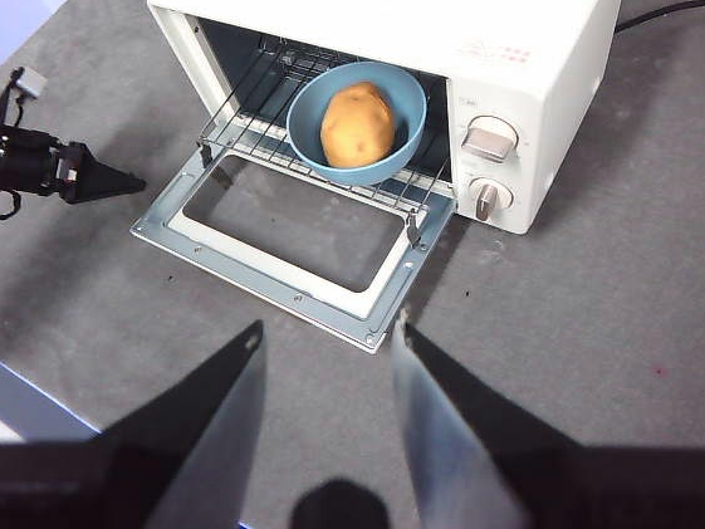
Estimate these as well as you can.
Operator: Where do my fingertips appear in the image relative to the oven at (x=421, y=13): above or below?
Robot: below
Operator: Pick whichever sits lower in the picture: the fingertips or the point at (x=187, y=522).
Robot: the point at (x=187, y=522)
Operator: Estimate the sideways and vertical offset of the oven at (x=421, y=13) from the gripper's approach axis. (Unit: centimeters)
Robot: right by 6.8cm / up by 6.7cm
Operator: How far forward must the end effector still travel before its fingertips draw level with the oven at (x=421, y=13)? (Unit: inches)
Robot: 13.1in
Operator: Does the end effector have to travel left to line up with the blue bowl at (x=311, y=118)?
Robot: yes
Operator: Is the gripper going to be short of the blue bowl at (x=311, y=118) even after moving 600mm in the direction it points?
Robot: no
